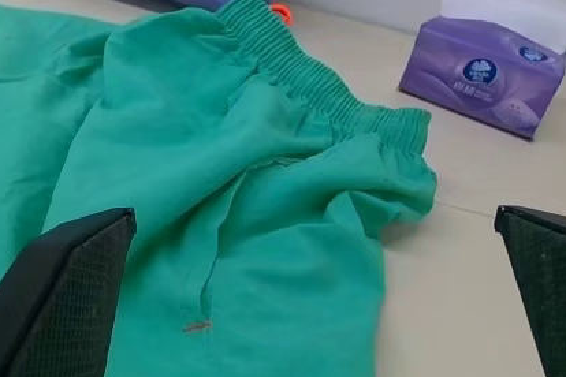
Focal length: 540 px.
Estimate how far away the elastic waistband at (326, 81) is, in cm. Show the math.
Real size ≈ 15.6 cm
Opposite edges: (220, 9), (423, 148)
Size in the image = sqrt((423 - 220)^2 + (148 - 9)^2) = 246 px
Distance = focal length * real size / size in the image = 540 * 15.6 / 246 = 34.2 cm
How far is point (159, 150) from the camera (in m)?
0.264
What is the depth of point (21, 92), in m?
0.296
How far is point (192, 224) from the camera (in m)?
0.235
